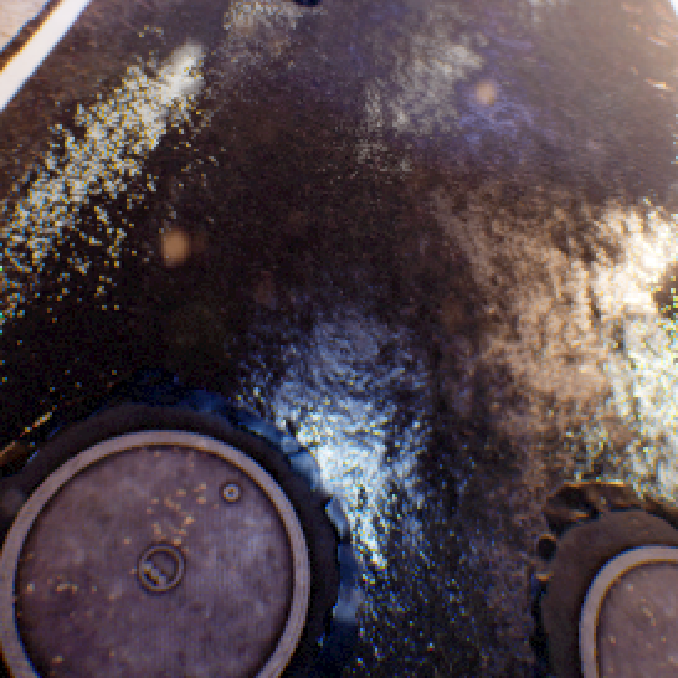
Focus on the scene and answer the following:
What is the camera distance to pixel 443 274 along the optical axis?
4246 mm

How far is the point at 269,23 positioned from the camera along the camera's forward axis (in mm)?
5399

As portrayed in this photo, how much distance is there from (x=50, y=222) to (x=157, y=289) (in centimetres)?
63

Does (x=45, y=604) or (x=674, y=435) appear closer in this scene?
(x=45, y=604)

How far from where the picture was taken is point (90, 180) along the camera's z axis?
3995 mm

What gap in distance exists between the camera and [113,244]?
12.4ft

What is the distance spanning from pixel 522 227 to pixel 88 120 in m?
2.57

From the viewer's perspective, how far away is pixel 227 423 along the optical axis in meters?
3.38

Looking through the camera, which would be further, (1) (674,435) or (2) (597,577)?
(1) (674,435)

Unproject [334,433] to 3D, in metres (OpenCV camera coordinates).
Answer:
(-0.02, 0.36, 3.48)

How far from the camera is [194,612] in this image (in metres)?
2.93

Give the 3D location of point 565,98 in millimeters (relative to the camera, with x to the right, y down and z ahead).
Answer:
(1738, -1846, 5812)

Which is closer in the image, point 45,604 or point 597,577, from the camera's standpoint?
point 45,604

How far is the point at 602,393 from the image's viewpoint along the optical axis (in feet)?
13.2

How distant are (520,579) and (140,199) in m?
2.44

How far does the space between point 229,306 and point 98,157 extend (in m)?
1.16

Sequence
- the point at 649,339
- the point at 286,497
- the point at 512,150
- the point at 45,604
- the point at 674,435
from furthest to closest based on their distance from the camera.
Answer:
1. the point at 512,150
2. the point at 649,339
3. the point at 674,435
4. the point at 286,497
5. the point at 45,604

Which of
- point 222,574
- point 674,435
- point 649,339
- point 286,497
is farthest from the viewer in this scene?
point 649,339

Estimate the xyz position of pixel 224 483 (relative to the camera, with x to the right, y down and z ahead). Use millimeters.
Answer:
(-430, 508, 3223)

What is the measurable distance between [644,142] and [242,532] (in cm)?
423

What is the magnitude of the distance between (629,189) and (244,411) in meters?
3.22

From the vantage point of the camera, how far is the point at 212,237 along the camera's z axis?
3.98 metres

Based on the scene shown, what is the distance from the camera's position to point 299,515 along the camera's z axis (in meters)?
3.23
